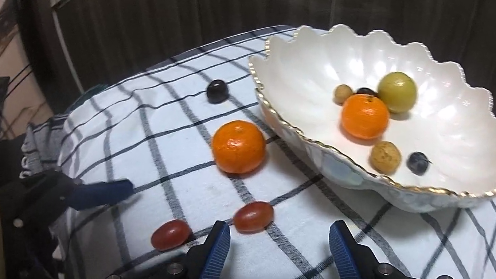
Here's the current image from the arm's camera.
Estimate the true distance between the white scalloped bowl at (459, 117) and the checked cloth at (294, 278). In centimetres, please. around 25.8 cm
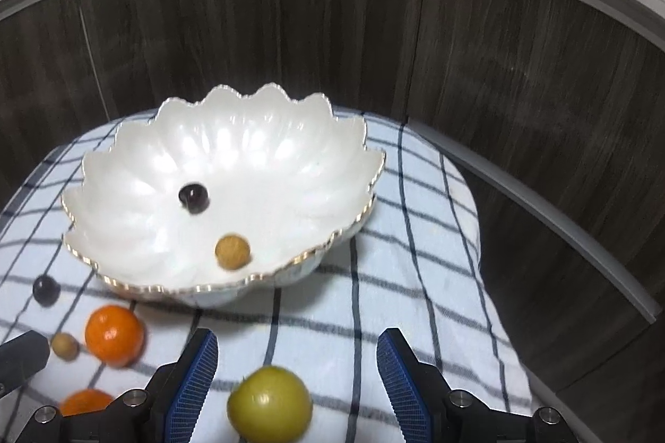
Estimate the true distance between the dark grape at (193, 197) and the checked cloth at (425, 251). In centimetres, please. around 21.2 cm
